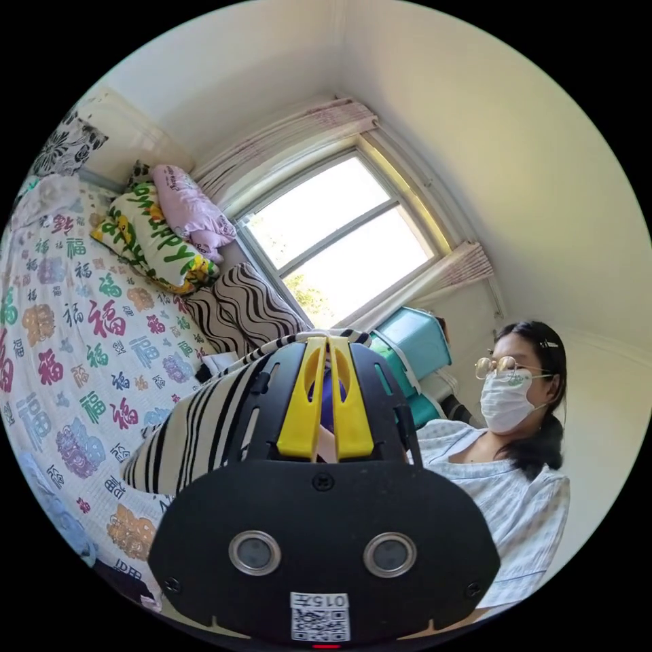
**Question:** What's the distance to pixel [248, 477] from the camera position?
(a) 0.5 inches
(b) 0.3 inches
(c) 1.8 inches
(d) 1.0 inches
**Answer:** c

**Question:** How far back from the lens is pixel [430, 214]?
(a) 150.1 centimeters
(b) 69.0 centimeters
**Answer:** a

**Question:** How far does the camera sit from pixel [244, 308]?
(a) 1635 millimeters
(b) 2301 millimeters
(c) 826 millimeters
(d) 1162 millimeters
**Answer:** d

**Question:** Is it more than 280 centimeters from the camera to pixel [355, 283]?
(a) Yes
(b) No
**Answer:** b

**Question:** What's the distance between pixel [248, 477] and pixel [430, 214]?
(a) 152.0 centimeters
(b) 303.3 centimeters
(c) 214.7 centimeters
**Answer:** c

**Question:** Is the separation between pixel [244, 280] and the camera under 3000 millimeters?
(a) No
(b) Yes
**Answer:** b

